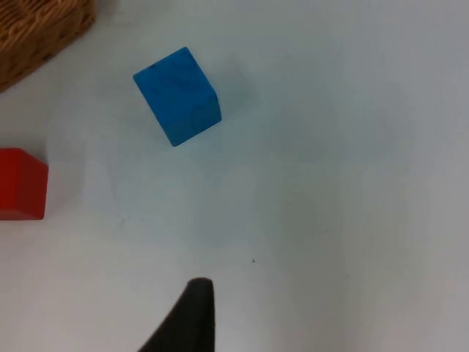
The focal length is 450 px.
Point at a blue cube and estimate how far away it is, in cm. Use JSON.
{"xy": [179, 106], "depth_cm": 34.6}
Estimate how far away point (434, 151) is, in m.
0.375
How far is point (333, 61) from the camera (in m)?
0.403
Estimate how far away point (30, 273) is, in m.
0.366
